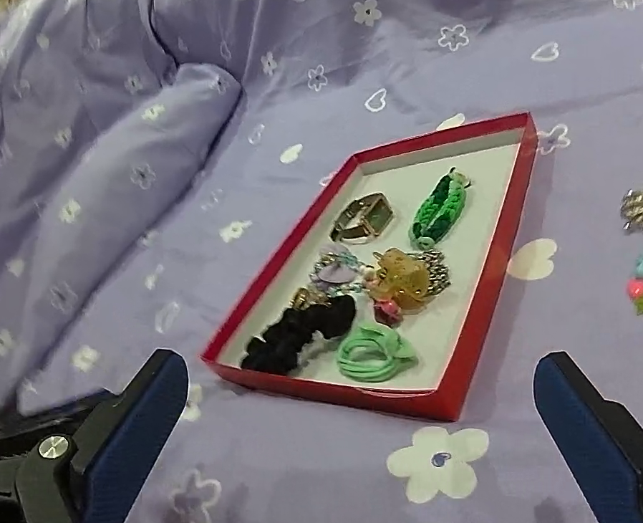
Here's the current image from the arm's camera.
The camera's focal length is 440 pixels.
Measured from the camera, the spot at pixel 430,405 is twenty centimetres away.
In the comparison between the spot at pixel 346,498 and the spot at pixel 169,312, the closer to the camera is the spot at pixel 346,498.
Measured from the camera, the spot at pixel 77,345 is fifty-four centimetres away.
